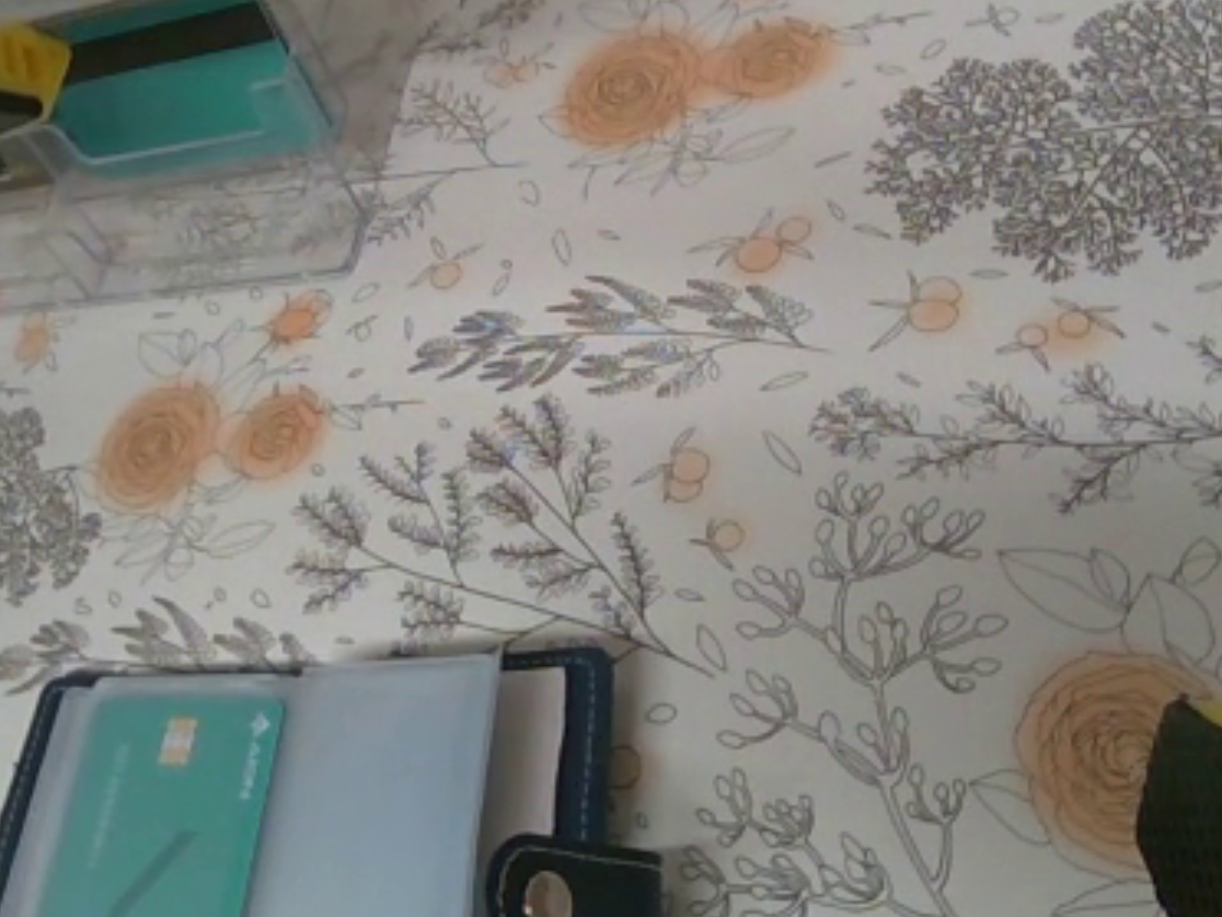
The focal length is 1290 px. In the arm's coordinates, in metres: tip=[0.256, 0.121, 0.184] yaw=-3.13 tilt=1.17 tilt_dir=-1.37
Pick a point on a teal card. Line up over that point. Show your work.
Teal card: at (119, 895)
Spot straight below the gripper: below the image
Gap right in the image ≈ -0.162 m
Gap up in the image ≈ 0.044 m
Image right, in the arm's axes = (cos(yaw), sin(yaw)) = (cos(-3.13), sin(-3.13)) = (-1.000, -0.012)
Image up, in the arm's axes = (-sin(yaw), cos(yaw)) = (0.012, -1.000)
Move = gap right · image right + gap up · image up = -0.162 · (-1.000, -0.012) + 0.044 · (0.012, -1.000) = (0.163, -0.042) m
Target = tip + move = (0.256, 0.121) + (0.163, -0.042) = (0.419, 0.079) m
Distance to move = √(0.163² + (-0.042)²) = 0.168 m
Lined up before the move (within 0.02 m)? 0.168 ≥ 0.02, so no
